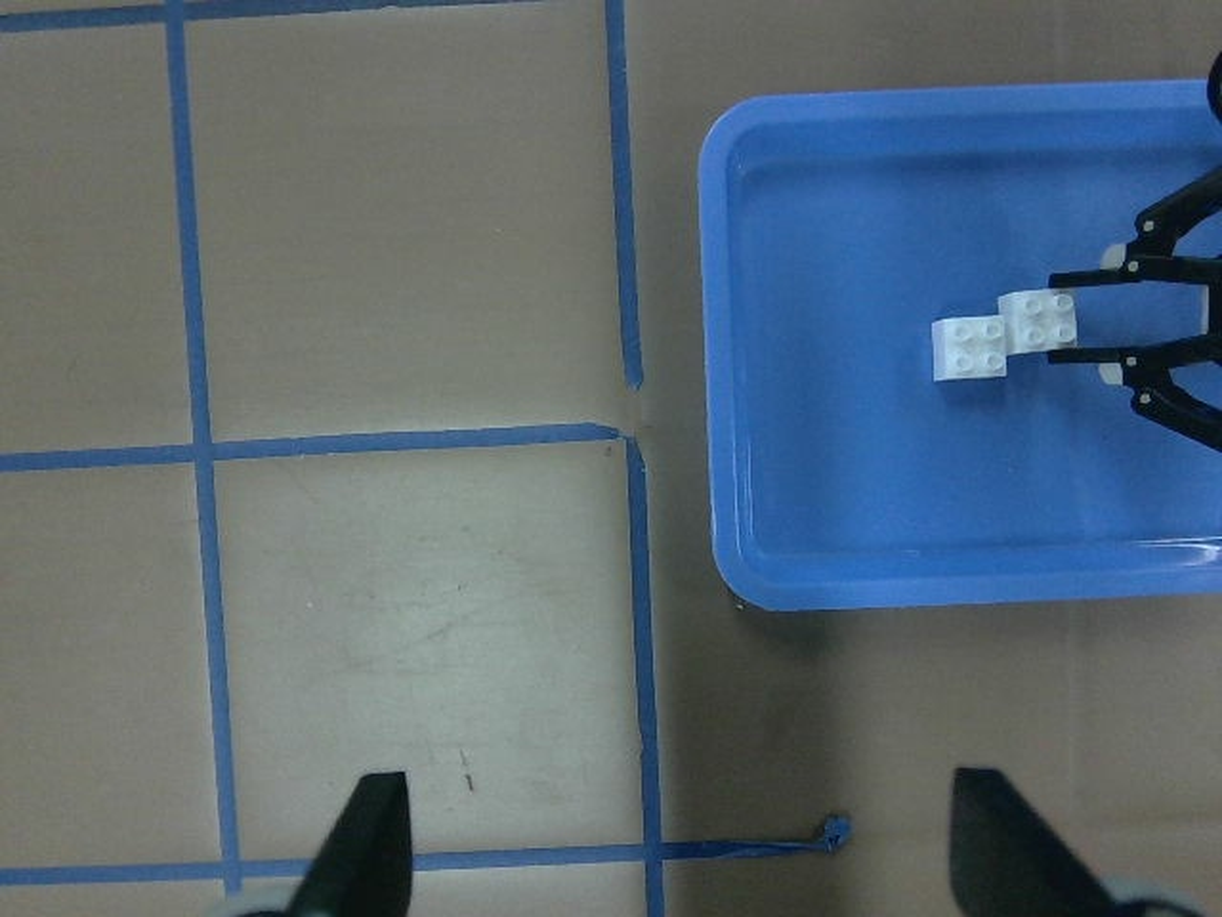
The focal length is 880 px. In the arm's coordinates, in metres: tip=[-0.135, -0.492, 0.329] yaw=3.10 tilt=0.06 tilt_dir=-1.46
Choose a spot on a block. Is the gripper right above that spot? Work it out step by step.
Block: pixel (969, 344)
Where the gripper would land: (644, 538)
Error right in the image ≈ 0.170 m
Error up in the image ≈ 0.105 m
Image right, in the arm's axes = (cos(yaw), sin(yaw)) = (cos(3.10), sin(3.10)) = (-0.999, 0.042)
Image up, in the arm's axes = (-sin(yaw), cos(yaw)) = (-0.042, -0.999)
Move = error right × image right + error up × image up = 0.170 × (-0.999, 0.042) + 0.105 × (-0.042, -0.999) = (-0.174, -0.098) m
Target = tip + move = (-0.135, -0.492) + (-0.174, -0.098) = (-0.309, -0.590) m
Distance to move = √((-0.174)² + (-0.098)²) = 0.200 m
Lined up (within 0.02 m)? 0.200 ≥ 0.02, so no
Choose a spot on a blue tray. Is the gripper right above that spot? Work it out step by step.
Blue tray: pixel (867, 214)
Where the gripper would land: (644, 538)
Error right in the image ≈ 0.123 m
Error up in the image ≈ 0.178 m
Image right, in the arm's axes = (cos(yaw), sin(yaw)) = (cos(3.10), sin(3.10)) = (-0.999, 0.042)
Image up, in the arm's axes = (-sin(yaw), cos(yaw)) = (-0.042, -0.999)
Move = error right × image right + error up × image up = 0.123 × (-0.999, 0.042) + 0.178 × (-0.042, -0.999) = (-0.130, -0.173) m
Target = tip + move = (-0.135, -0.492) + (-0.130, -0.173) = (-0.265, -0.665) m
Distance to move = √((-0.130)² + (-0.173)²) = 0.216 m
Lined up (within 0.02 m)? 0.216 ≥ 0.02, so no
